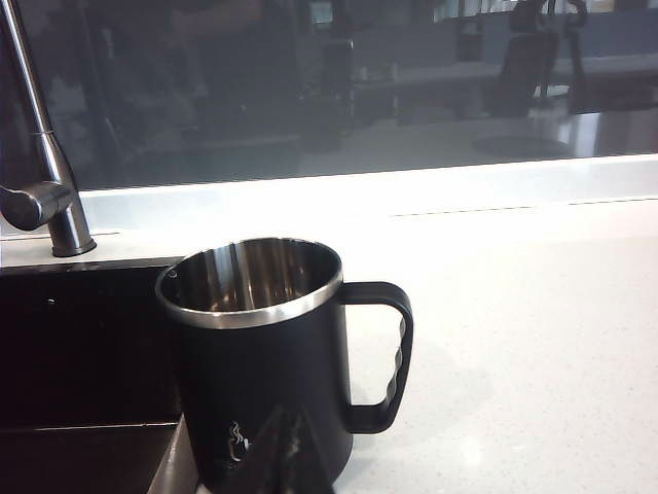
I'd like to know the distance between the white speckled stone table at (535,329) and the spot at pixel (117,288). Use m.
0.398 metres
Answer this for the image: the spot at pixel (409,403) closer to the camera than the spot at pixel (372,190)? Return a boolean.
true
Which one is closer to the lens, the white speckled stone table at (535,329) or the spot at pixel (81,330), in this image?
the white speckled stone table at (535,329)
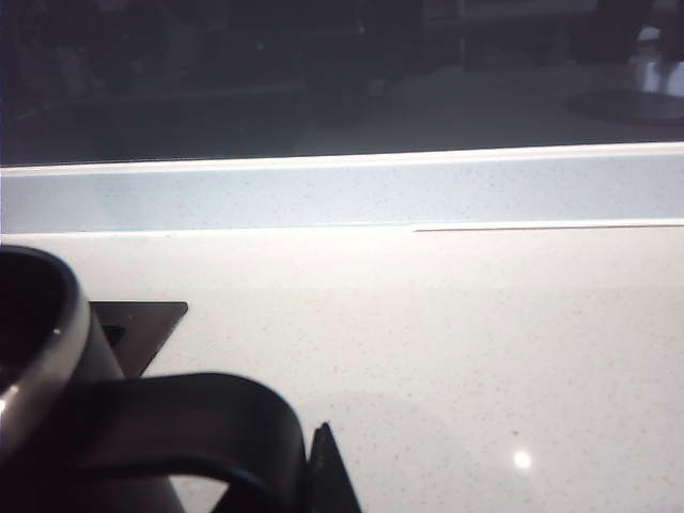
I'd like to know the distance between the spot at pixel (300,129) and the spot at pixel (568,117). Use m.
0.191 metres
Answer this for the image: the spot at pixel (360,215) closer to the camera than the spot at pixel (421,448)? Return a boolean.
false
